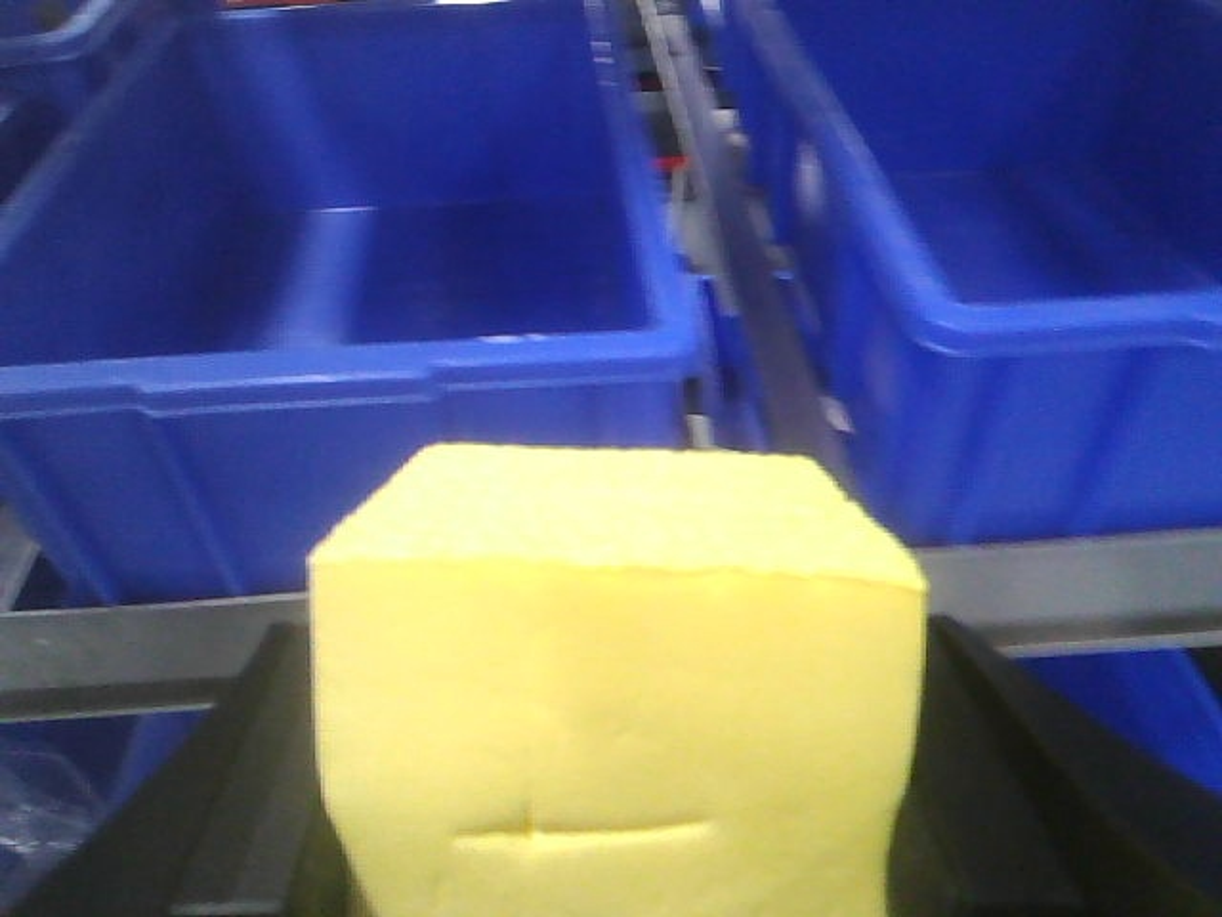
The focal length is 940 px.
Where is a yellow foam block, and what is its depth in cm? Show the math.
Location: (615, 671)
Opposite edges: (312, 680), (921, 680)
Size in the image = 921 - 312 = 609 px
True size: about 5.4 cm
Distance = focal length * true size / size in the image = 940 * 5.4 / 609 = 8.3 cm
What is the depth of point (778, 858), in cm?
8.9
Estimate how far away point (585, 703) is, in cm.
8.3
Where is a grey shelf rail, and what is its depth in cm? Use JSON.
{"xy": [1070, 583], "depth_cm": 52.7}
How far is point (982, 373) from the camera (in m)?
0.426
